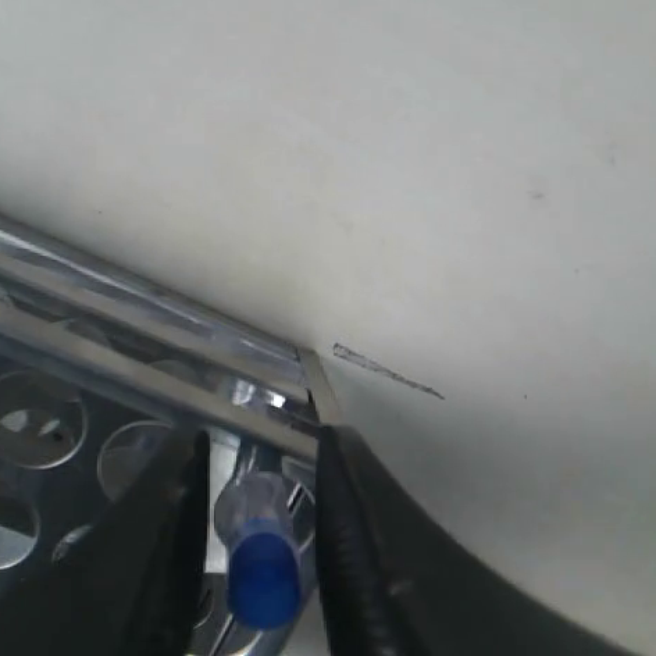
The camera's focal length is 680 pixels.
[INFO] Euclidean distance to the blue cap from fingertips: 27 mm.
